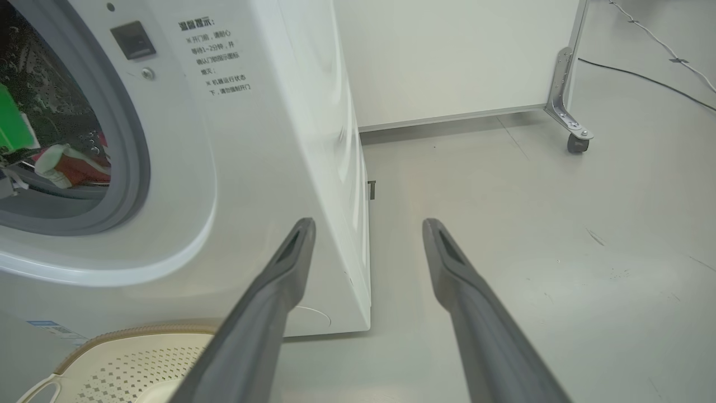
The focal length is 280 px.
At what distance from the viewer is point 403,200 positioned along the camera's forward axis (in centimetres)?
72.5

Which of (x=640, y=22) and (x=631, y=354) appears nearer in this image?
(x=631, y=354)

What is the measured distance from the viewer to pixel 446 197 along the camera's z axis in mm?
705

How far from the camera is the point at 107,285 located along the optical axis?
347mm

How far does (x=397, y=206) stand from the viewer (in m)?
0.711

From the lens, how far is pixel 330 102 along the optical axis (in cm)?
36.6

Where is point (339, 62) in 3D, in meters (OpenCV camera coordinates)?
(-0.034, -0.301, 0.536)

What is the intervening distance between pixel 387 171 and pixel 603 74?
40.35 inches

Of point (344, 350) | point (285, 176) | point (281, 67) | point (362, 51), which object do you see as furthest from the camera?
point (362, 51)

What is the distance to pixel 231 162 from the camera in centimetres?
22.8

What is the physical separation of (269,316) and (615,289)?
622 mm

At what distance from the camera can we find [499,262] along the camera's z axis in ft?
1.783

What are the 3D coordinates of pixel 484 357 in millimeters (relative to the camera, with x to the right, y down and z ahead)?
(32, 36, 68)

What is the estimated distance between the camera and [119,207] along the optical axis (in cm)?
27.8

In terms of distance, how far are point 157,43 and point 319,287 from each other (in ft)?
0.945

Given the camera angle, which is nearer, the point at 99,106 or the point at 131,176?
the point at 99,106

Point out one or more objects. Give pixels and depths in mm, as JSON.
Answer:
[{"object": "washing machine", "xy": [268, 140], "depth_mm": 216}, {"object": "caster", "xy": [576, 143], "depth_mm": 718}, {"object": "grey gasket", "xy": [132, 140], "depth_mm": 229}]

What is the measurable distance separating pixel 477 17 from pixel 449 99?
0.201m
